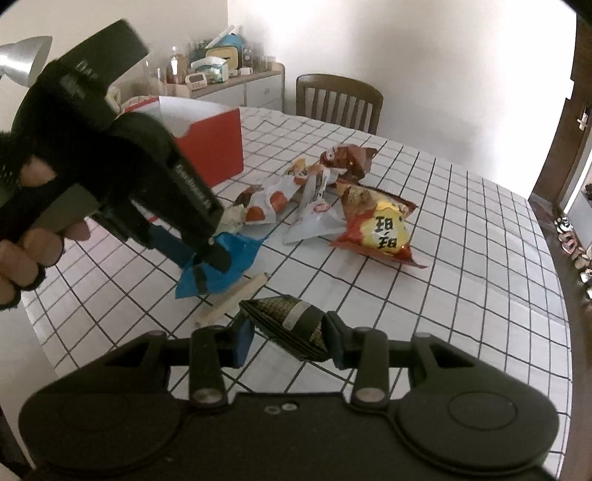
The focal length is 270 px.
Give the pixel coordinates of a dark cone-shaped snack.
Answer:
[287, 326]

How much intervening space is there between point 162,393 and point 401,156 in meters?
0.547

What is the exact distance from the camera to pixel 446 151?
3.263 feet

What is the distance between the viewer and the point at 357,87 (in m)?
0.958

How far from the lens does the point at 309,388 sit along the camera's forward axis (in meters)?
0.195

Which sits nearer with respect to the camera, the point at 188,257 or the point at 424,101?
the point at 188,257

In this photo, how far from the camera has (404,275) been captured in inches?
10.93

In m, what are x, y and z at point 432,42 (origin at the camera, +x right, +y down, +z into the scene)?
(0.549, -0.809, 0.722)

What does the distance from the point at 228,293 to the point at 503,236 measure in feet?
1.316

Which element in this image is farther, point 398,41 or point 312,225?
point 398,41

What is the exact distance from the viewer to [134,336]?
0.712 ft

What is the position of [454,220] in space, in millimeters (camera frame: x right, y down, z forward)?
(241, -46, 350)

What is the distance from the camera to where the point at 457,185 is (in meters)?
0.425

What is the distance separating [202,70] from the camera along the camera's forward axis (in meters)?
0.829

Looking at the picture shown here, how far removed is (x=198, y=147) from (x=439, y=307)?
13.62 inches

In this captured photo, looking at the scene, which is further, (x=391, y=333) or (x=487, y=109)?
(x=487, y=109)

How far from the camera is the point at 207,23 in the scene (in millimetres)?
930

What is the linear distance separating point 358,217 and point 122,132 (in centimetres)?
22.8
